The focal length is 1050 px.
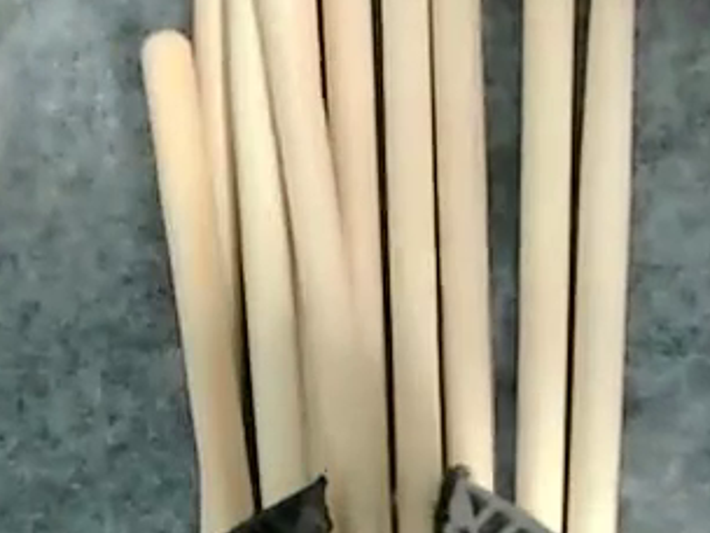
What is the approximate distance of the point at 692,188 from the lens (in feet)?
0.404

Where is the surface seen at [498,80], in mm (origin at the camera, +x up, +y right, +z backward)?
(22, 17, -125)

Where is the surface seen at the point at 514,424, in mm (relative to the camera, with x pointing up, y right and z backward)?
(-19, 19, -126)

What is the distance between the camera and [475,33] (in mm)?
124

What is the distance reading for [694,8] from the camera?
0.123 m

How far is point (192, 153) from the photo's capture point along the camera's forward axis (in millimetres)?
127

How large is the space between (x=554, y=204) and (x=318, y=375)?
3.4cm

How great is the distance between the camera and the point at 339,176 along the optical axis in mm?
126

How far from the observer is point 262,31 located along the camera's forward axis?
0.412ft

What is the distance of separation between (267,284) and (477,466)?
33 mm

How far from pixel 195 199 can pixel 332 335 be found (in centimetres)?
2.3

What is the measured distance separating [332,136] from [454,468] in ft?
0.138

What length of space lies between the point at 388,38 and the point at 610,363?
46 millimetres

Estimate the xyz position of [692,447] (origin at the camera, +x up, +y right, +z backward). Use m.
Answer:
(-0.022, 0.040, -0.124)

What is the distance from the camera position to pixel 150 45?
0.128 metres

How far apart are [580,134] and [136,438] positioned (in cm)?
6.6

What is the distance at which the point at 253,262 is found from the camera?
0.417 ft

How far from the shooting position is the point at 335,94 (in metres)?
0.126
